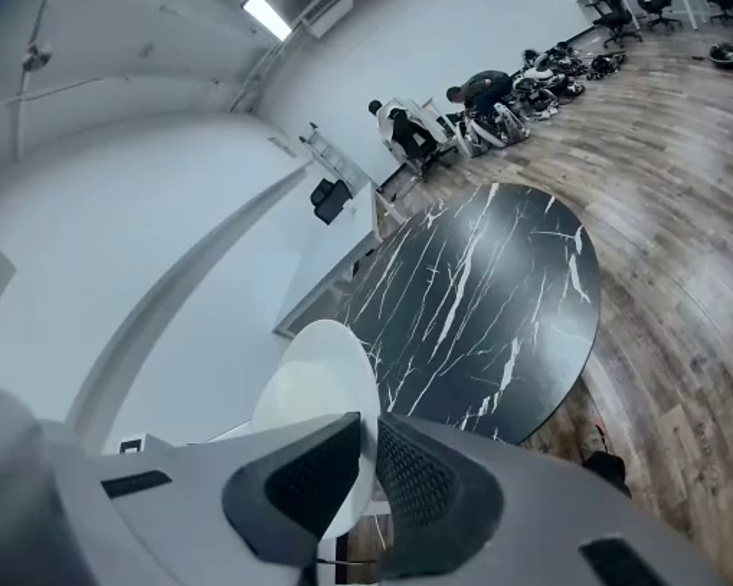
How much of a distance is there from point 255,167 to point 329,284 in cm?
215.4

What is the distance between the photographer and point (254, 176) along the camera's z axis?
2152 millimetres

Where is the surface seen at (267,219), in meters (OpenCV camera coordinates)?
(-1.018, -0.760, 2.078)

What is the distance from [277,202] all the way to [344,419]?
9.078 feet

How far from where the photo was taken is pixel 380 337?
54.6 cm

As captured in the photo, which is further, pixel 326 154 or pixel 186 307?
pixel 326 154

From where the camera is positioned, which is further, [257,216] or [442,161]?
[442,161]

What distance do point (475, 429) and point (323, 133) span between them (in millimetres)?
4801

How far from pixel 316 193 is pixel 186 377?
2.206m

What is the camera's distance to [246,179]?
79.70 inches

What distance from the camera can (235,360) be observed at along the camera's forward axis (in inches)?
44.22

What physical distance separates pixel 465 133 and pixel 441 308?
2623mm

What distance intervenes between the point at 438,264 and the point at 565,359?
1.182 feet

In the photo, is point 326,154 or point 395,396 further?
point 326,154

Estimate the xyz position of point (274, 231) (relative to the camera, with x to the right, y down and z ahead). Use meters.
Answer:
(-0.922, -0.626, 2.058)

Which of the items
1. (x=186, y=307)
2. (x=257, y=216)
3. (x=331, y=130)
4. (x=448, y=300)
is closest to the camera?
(x=448, y=300)

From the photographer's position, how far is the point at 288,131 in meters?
3.613

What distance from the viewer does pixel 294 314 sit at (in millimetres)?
1332

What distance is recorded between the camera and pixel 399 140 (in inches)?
95.72

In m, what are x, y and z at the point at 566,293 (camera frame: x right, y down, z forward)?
(0.298, -0.003, 0.255)

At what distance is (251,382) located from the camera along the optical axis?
3.667 feet

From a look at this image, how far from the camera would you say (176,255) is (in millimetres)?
1067

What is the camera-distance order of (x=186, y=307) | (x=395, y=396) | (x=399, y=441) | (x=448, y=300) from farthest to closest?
(x=186, y=307), (x=448, y=300), (x=395, y=396), (x=399, y=441)
